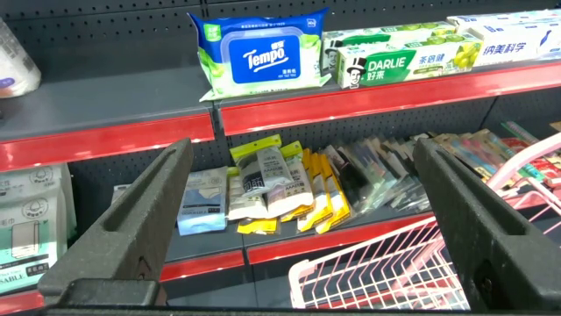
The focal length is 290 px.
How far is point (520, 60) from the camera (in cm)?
48.1
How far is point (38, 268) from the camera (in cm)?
65.5
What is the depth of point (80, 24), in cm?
57.0
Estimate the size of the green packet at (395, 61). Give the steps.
Physical size ~ 22.4 cm
Opposite edges: (336, 69), (478, 52)
Size in pixels = sqrt((478 - 336)**2 + (69 - 52)**2) = 143 px
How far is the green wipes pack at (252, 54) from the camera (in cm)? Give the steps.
Physical size ~ 16.8 cm
Opposite edges: (199, 57), (319, 51)
Size in pixels = sqrt((319 - 199)**2 + (57 - 51)**2) = 120 px
Depth = focal length * physical size / size in pixels = 290 * 16.8 / 120 = 40.6 cm
